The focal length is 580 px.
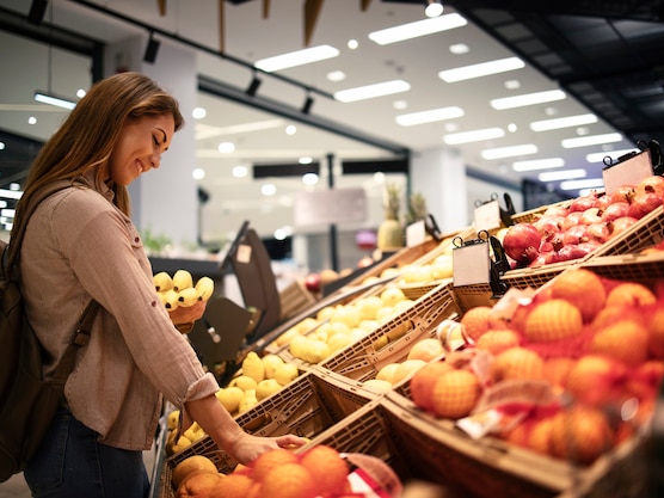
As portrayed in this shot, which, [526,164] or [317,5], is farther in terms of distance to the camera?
[526,164]

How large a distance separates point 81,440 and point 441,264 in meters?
1.71

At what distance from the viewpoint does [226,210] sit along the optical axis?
18723 mm

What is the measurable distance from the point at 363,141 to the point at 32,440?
11325 millimetres

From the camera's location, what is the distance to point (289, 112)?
1039cm

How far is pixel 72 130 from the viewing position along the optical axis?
4.69 feet

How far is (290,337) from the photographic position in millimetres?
3064

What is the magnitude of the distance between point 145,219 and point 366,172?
615 cm

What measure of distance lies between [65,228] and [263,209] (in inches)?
714

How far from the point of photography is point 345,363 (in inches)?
79.2

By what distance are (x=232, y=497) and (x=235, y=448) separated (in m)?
0.18

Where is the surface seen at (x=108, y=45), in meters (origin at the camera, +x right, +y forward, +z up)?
(-2.95, 7.69, 2.67)

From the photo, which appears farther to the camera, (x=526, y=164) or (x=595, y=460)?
(x=526, y=164)

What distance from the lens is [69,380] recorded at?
130 centimetres

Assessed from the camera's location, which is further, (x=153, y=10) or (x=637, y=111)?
(x=637, y=111)

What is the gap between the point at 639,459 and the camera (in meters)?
0.67

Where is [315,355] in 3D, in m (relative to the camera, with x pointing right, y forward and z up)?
(-0.07, 2.36, -0.43)

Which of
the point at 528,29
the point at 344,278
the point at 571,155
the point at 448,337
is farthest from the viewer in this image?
the point at 571,155

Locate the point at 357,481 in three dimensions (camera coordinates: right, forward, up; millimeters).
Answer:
(50, 1130, -456)

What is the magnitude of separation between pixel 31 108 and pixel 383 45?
4438 mm

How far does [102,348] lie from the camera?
132 cm

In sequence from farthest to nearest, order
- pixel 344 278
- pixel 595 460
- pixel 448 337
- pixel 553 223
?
pixel 344 278 → pixel 553 223 → pixel 448 337 → pixel 595 460

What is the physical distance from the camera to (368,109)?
10441mm
